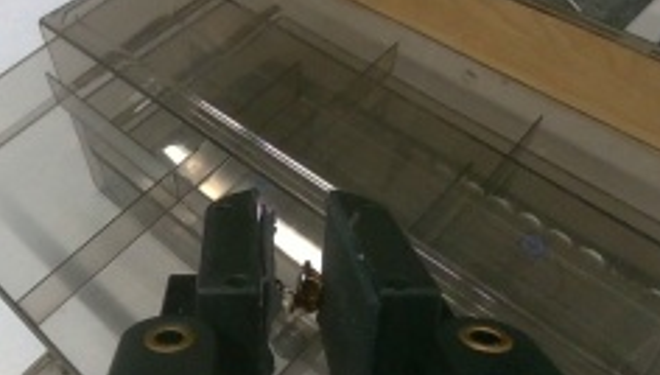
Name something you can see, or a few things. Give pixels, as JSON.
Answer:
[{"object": "box", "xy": [476, 158]}]

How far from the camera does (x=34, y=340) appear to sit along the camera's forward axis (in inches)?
9.68

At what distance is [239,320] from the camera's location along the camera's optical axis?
0.075 m

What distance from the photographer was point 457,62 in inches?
10.62

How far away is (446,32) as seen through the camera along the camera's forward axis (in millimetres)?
267

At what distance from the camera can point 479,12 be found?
25.2 centimetres

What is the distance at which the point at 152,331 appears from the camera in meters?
0.070

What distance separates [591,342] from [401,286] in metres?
0.098

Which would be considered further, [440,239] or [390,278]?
[440,239]

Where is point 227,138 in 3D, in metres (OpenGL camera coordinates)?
(-0.032, 0.015, -0.187)

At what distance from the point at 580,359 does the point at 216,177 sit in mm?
113

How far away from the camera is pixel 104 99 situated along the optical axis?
0.695 ft

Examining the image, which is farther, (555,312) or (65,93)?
(65,93)

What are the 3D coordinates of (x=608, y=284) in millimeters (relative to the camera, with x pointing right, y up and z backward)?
(70, -25, -167)

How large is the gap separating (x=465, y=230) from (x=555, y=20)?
10.4 centimetres

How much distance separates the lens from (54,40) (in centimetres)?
21.1

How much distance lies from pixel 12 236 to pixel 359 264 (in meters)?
0.250
